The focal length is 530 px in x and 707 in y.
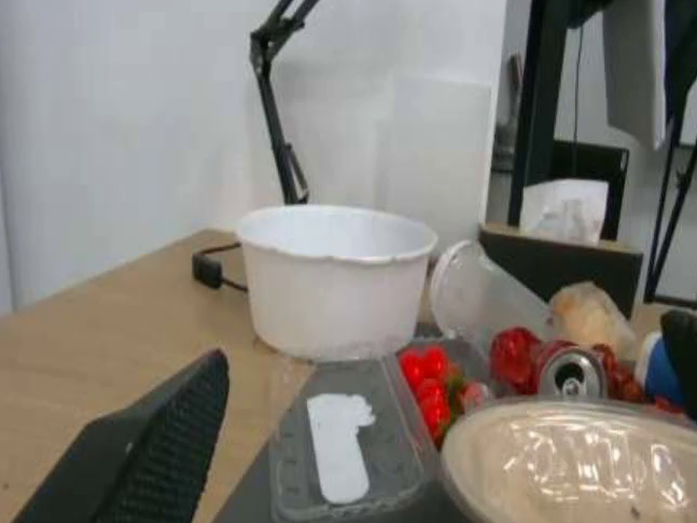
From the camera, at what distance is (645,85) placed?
1163mm

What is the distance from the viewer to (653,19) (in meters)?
1.088

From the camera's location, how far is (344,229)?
0.666m

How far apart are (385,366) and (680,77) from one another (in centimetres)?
108.5

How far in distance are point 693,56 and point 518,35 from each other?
1.385 m

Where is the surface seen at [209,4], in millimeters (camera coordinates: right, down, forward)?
(-214, -301, 869)

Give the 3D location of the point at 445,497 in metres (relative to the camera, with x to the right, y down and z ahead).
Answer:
(0.066, 0.120, 0.343)

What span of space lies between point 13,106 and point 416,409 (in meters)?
0.916

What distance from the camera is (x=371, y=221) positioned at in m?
0.663

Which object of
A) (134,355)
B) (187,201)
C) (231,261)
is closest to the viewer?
(134,355)

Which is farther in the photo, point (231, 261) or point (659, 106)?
point (659, 106)

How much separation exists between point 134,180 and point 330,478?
73.0cm

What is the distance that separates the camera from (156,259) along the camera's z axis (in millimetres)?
776

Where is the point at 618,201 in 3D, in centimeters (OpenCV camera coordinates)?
(131.1, -21.8, 243.2)

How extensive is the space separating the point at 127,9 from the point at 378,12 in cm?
41.4

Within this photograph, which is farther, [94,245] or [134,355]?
[94,245]

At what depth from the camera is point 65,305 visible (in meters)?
0.599

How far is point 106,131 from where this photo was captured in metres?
0.949

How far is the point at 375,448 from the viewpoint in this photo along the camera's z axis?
37.6 cm

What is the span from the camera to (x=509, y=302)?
524 mm

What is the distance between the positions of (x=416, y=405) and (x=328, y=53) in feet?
1.822

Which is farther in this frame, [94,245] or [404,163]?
[94,245]

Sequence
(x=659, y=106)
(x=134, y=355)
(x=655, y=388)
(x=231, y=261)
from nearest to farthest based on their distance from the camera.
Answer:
(x=655, y=388) → (x=134, y=355) → (x=231, y=261) → (x=659, y=106)
